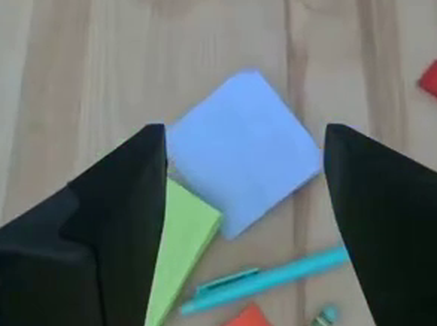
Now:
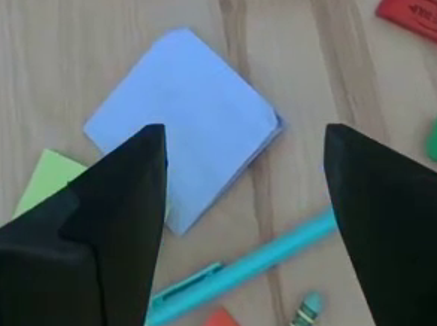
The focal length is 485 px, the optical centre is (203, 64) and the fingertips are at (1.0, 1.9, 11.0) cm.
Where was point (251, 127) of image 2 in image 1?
[298, 162]
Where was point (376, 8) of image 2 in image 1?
[418, 79]
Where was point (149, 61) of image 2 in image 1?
[222, 95]
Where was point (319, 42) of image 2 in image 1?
[366, 100]
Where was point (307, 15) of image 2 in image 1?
[359, 76]
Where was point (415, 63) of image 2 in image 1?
out of view
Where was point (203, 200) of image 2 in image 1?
[253, 213]
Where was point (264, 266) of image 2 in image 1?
[294, 277]
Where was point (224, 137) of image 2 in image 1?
[276, 168]
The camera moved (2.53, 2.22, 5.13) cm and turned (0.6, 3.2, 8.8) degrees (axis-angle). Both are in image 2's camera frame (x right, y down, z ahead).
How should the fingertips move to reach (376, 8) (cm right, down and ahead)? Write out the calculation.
Match in image 1: (418, 79)
Lens distortion: small
Corrected for the turn = (418, 79) rotated by (-0.6, -3.2, -8.8) degrees = (387, 53)
Disparity in y = 53 - 8 = 45 px
Pixels from centre = 53 - 64 = -11 px
Depth = (focal length · move down - pixels from centre · move ahead) / disparity = (485 · 2.22 - (-11) · 5.13) / 45 = (1076.7 - (-56.43)) / 45 = 1133.13 / 45 = 25.2 cm
Right of the camera = (x - centre x) · depth / focal length = (376 - 203) · 25.2 / 485 = 9.0 cm
Down from the camera = (y - centre y) · depth / focal length = (8 - 64) · 25.2 / 485 = -2.9 cm
From the fingertips = (right, down, depth) - fingertips = (9.0, -2.9, 25.2) - (1.0, 1.9, 11.0) = (8.0, -4.8, 14.2) cm
Between the fingers? no
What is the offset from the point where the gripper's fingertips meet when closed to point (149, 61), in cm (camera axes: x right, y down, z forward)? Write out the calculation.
Match in image 1: (222, 95)
Lens distortion: small
Corrected for the turn = (222, 95) rotated by (-0.6, -3.2, -8.8) degrees = (200, 99)
Disparity in x = 200 - 149 = 51 px
Pixels from centre = 200 - 203 = -3 px
Depth = (focal length · move right - pixels from centre · move ahead) / disparity = (485 · 2.53 - (-3) · 5.13) / 51 = (1227.05 - (-15.39)) / 51 = 1242.44 / 51 = 24.4 cm
Right of the camera = (x - centre x) · depth / focal length = (149 - 203) · 24.4 / 485 = -2.7 cm
Down from the camera = (y - centre y) · depth / focal length = (61 - 64) · 24.4 / 485 = -0.2 cm
From the fingertips = (right, down, depth) - fingertips = (-2.7, -0.2, 24.4) - (1.0, 1.9, 11.0) = (-3.7, -2.1, 13.4) cm
Between the fingers? no
